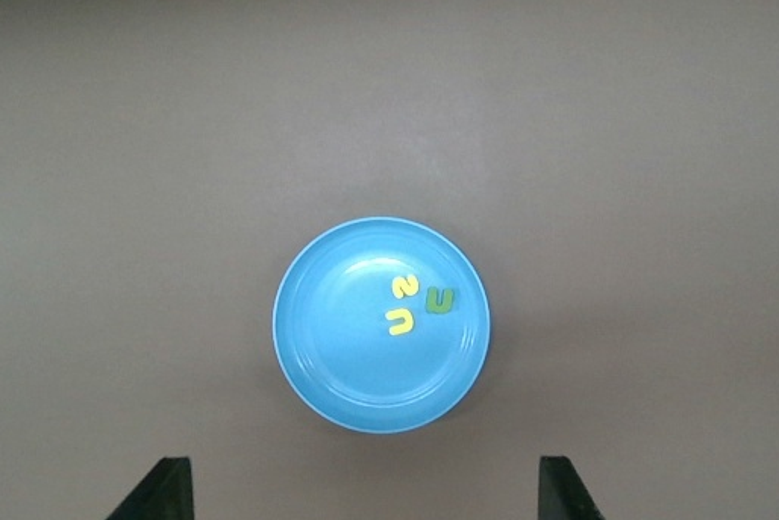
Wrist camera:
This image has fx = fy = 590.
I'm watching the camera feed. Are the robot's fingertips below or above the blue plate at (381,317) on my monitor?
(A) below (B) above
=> A
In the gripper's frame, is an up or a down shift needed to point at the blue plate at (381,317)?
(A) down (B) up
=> A
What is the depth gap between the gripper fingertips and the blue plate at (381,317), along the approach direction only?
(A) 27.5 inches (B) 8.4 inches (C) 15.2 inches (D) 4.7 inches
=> C
